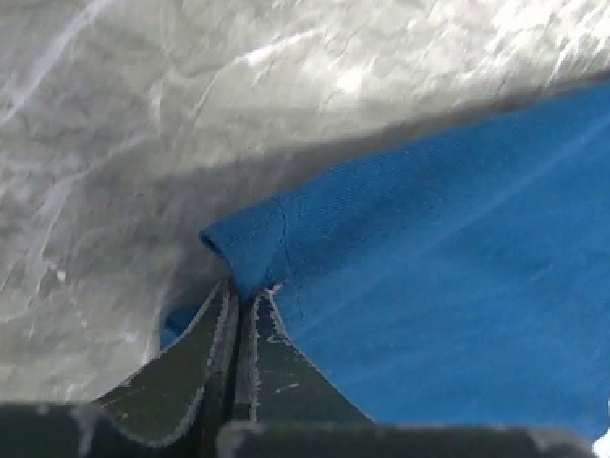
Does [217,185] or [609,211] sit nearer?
[217,185]

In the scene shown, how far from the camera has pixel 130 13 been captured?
0.140 metres

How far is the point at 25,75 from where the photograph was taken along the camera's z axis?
0.135 metres

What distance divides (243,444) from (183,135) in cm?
13.6

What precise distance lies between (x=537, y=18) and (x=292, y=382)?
16.7cm

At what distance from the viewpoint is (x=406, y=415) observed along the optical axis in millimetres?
266

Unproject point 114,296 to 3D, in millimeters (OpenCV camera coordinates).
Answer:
(-53, 19, 173)

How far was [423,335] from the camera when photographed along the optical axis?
0.812 ft

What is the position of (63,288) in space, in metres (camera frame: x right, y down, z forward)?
(-0.064, 0.016, 0.164)

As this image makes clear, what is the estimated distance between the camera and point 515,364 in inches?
11.49

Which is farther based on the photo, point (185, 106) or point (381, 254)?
point (381, 254)

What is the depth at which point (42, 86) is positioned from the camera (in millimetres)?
138

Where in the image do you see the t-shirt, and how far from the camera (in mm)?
(533, 238), 256 mm

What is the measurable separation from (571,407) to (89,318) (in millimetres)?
274

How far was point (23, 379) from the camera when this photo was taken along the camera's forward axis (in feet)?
0.559

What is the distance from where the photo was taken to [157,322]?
0.185 meters

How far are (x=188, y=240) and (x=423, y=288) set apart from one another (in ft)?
0.314

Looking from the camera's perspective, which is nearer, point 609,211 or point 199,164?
point 199,164
